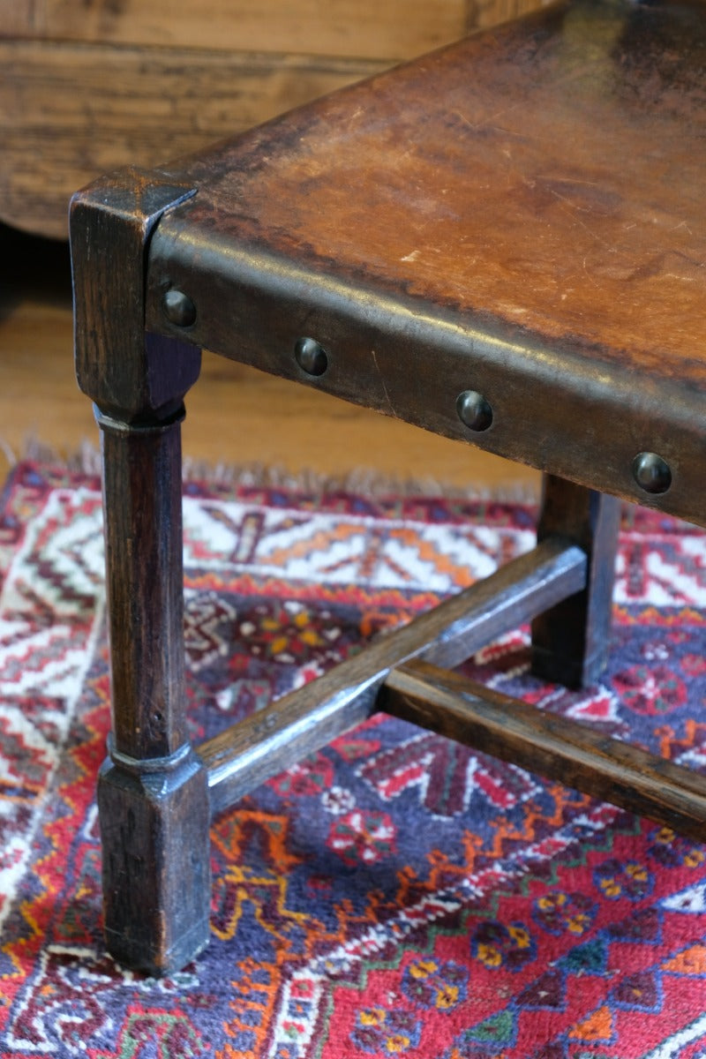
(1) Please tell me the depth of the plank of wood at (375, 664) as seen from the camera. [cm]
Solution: Depth: 139 cm.
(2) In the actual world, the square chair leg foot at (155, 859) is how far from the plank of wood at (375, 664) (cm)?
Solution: About 19 cm.
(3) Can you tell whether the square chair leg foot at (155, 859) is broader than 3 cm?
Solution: Yes.
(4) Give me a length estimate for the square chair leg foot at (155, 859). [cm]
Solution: It measures roughly 11 cm.
